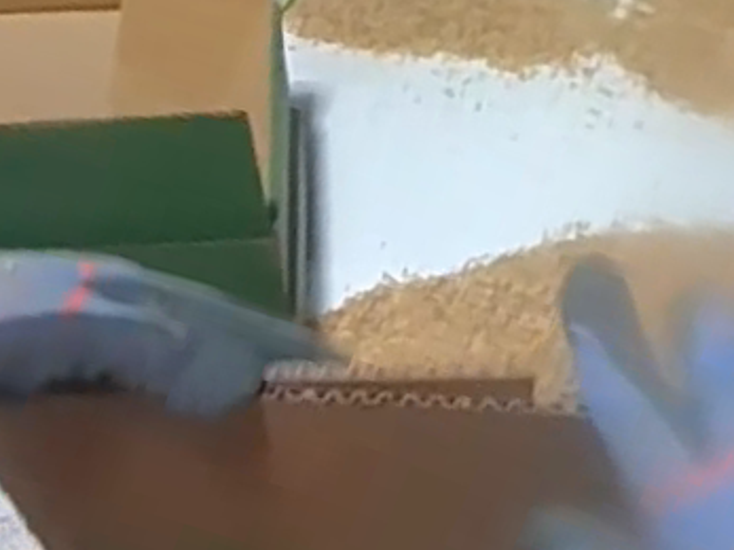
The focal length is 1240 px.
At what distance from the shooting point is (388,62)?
3.307 ft

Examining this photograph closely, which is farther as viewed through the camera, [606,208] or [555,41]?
[555,41]

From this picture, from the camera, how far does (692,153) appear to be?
941mm

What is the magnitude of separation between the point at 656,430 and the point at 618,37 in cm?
72.0

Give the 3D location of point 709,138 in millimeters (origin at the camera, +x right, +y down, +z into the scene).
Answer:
(257, -100, 948)

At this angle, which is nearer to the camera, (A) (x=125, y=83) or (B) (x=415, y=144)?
(A) (x=125, y=83)

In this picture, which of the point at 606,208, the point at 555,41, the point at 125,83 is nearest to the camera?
the point at 125,83

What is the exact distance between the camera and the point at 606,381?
0.35m

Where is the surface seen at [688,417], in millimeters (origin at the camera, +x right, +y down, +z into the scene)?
(89, 40, 342)

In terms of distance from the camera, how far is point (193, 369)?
1.167ft

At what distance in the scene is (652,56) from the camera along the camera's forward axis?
99.9cm

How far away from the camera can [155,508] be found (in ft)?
1.48

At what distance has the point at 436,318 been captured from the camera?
0.83 metres

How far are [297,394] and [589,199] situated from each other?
1.955 ft

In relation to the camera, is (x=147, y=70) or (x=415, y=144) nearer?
(x=147, y=70)

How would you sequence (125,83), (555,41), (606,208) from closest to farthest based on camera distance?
(125,83)
(606,208)
(555,41)

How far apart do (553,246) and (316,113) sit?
0.741 ft

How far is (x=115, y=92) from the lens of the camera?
71.8cm

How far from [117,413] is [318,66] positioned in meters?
0.66

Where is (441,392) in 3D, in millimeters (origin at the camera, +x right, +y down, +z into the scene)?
(22, 35, 362)

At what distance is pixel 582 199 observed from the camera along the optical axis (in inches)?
36.49

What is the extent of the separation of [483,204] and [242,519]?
0.49m
